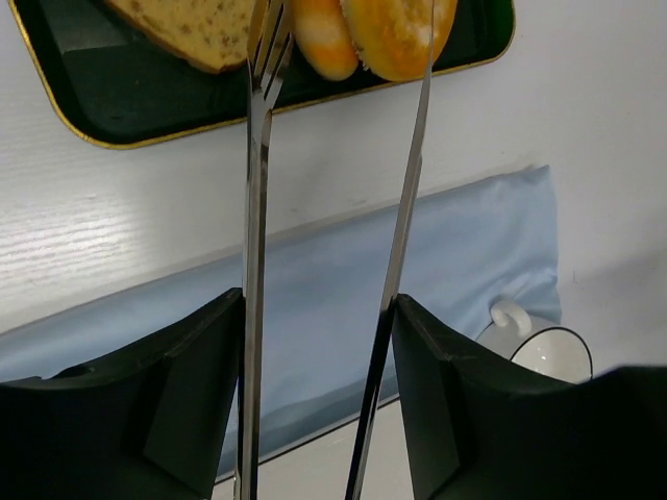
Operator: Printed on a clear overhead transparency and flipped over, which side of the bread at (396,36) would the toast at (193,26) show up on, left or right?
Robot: right
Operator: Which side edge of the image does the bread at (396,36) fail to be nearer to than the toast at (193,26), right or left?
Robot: left
